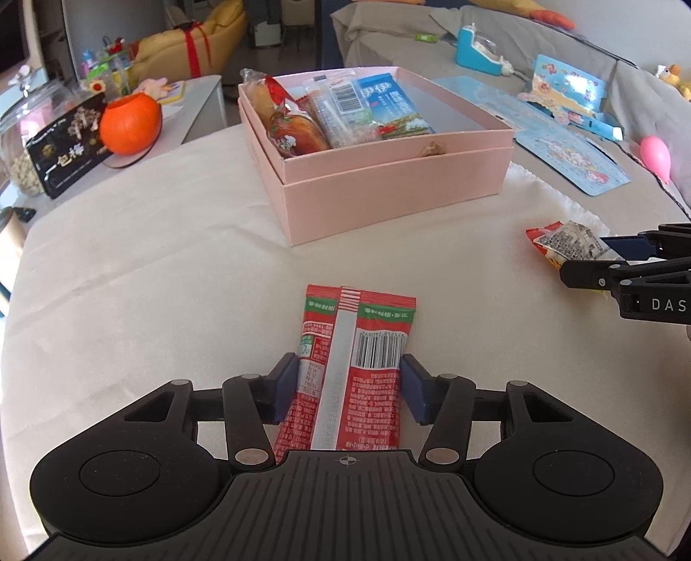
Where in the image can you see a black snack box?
[64, 146]

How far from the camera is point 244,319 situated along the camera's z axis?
18.3 cm

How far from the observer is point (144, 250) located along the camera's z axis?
0.22 metres

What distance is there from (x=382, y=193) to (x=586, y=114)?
3.479 ft

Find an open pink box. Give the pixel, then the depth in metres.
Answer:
(388, 177), 0.206 metres

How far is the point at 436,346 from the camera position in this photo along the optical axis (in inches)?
6.80

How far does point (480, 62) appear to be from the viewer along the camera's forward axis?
0.85 m

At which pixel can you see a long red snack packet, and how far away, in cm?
(354,371), 15.5 cm

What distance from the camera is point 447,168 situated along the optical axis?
0.723 ft

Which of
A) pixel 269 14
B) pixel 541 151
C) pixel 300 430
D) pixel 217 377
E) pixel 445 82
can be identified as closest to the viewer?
pixel 300 430

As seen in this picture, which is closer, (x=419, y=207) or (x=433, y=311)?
(x=433, y=311)

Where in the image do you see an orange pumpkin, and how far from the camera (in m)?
[129,125], 0.501 m

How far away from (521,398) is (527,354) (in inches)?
4.17

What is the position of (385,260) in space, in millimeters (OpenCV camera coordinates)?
(26, -16, 212)

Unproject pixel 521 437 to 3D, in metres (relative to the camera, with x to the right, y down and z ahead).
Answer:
(0.041, 0.036, 0.061)

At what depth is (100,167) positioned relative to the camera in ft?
1.80

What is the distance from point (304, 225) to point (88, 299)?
0.580 feet

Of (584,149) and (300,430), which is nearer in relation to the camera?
(300,430)

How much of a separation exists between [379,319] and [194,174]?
23.6cm

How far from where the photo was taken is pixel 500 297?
194mm

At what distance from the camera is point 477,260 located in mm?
214
